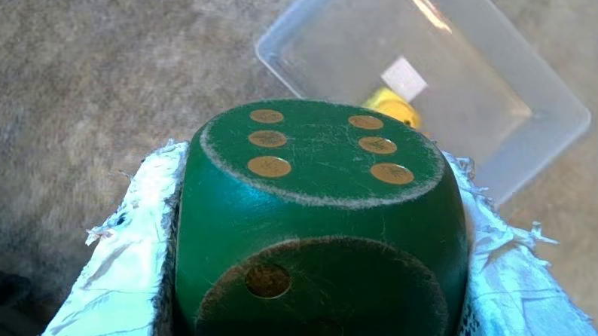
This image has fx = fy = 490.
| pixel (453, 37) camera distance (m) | 0.511 |
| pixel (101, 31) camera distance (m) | 0.493 |
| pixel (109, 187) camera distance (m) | 0.517 |
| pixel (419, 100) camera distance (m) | 0.518 |
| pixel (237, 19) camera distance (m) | 0.499 |
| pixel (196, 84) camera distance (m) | 0.506 |
